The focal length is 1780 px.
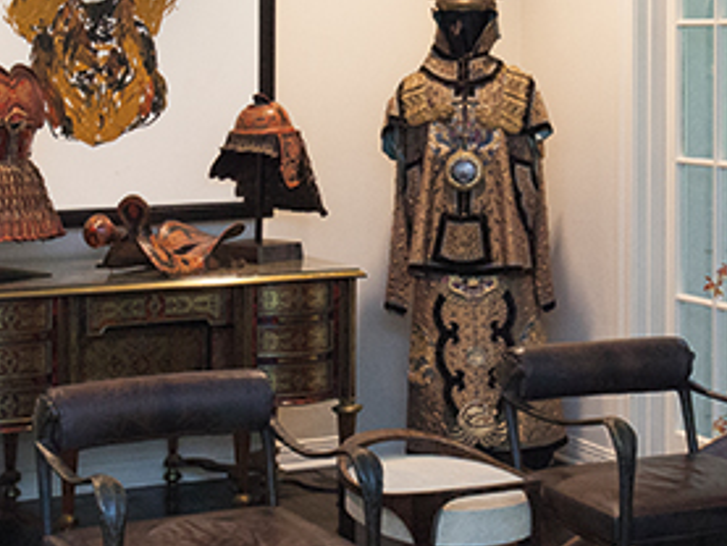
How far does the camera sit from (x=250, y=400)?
3726 millimetres

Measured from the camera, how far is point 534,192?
5.73 meters

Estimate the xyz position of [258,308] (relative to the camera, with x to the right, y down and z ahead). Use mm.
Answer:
(-320, 108, 5525)

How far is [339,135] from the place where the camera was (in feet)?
20.3

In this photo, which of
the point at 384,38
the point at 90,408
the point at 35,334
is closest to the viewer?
the point at 90,408

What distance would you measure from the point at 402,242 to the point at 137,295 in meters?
0.91

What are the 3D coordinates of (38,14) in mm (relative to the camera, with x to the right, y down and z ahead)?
(-1020, -814, 5683)

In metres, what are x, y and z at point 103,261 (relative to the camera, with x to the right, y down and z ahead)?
(-0.81, -0.04, 5.65)

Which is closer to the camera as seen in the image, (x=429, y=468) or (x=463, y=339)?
(x=429, y=468)

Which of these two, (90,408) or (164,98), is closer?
(90,408)

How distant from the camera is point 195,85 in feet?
19.4

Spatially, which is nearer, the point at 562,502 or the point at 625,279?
the point at 562,502

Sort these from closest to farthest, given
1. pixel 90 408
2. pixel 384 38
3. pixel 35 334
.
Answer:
pixel 90 408 < pixel 35 334 < pixel 384 38

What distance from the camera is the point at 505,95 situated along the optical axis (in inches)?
222

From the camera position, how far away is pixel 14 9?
18.5 ft

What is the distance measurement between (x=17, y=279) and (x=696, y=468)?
222 cm

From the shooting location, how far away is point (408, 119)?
5669 millimetres

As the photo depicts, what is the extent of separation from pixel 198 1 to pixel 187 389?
2.48 m

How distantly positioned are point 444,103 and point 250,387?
2.11 m

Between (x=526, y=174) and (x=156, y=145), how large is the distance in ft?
3.97

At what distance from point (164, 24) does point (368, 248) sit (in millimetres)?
1074

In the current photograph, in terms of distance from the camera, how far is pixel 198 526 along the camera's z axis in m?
3.54

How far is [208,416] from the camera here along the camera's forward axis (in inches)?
146
